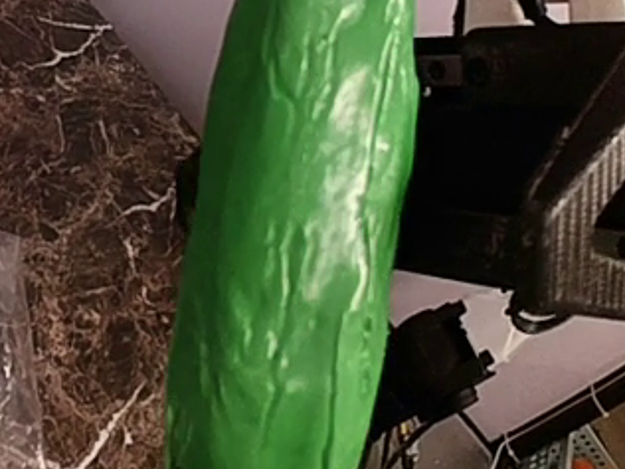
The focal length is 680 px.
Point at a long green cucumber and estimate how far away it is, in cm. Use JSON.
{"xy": [279, 341], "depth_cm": 8.3}
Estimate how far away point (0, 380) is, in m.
0.353
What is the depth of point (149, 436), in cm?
40.9
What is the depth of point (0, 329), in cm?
37.7
